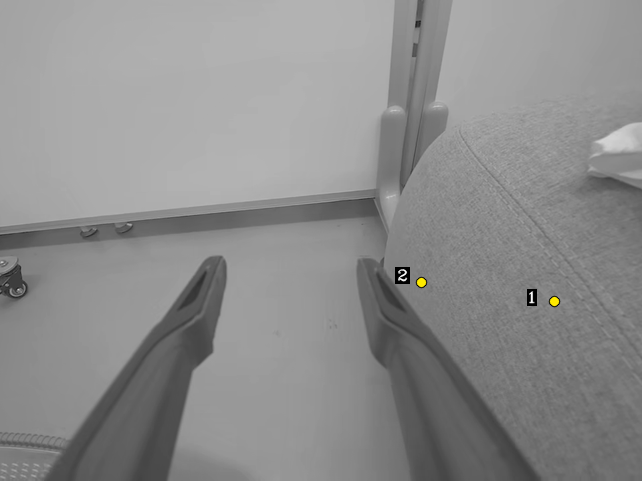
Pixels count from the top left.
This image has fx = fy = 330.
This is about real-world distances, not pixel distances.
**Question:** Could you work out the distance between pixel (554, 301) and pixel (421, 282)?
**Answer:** 9.8cm

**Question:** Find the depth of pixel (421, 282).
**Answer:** 24.7cm

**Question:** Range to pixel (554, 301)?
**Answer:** 15.3cm

